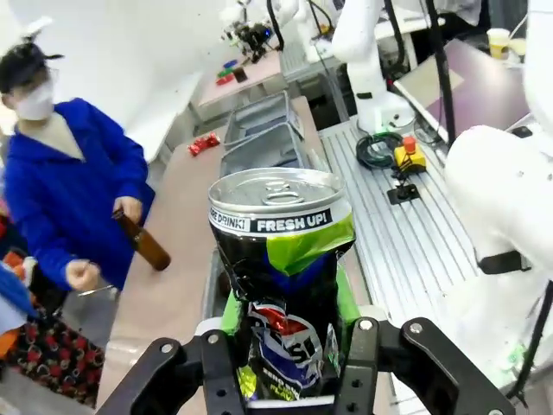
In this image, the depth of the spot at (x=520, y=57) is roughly 83.6 cm.
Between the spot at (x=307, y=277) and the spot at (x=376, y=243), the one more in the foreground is the spot at (x=307, y=277).
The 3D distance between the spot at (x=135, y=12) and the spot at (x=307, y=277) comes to 344.7 cm.
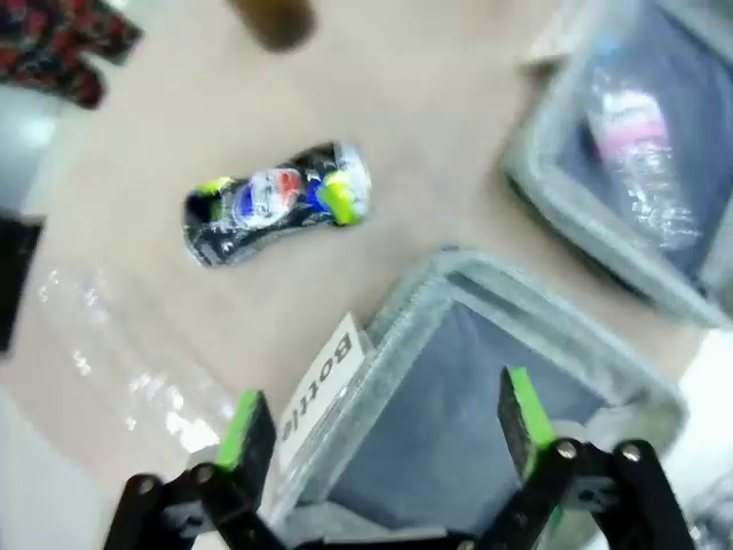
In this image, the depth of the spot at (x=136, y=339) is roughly 33.5 cm.
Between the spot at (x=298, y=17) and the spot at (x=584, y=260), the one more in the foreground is the spot at (x=298, y=17).
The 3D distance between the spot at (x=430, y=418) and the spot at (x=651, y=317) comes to 20.8 cm.
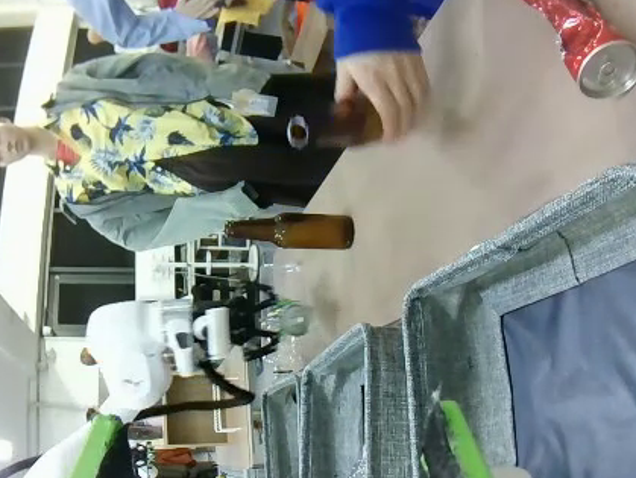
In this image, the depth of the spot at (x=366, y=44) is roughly 51.6 cm.
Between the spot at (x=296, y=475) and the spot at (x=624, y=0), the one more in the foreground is the spot at (x=624, y=0).
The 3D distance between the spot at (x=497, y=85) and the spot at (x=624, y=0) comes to 16.9 cm.
